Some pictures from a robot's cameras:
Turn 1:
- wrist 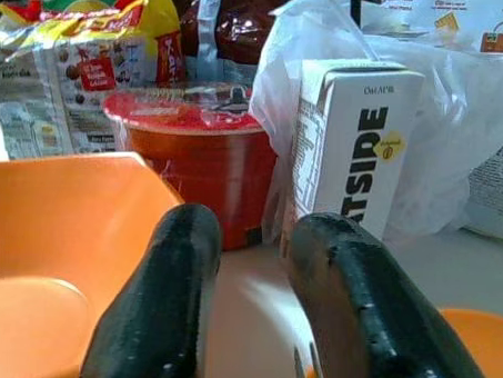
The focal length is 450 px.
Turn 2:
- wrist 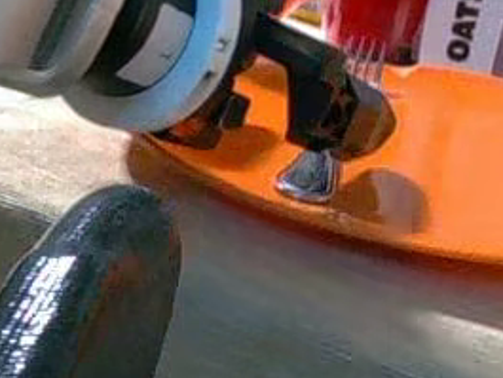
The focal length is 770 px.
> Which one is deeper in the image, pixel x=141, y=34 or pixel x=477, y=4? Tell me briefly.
The farther one is pixel x=477, y=4.
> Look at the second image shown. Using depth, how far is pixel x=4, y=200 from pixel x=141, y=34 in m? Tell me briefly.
About 0.075m.
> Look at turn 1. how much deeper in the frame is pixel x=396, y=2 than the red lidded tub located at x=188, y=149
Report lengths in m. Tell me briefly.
Approximately 0.057m.
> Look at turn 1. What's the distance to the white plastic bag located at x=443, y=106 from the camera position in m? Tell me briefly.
About 0.214m from the camera.
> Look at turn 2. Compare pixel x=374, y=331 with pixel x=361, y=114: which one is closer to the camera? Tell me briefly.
Closer: pixel x=374, y=331
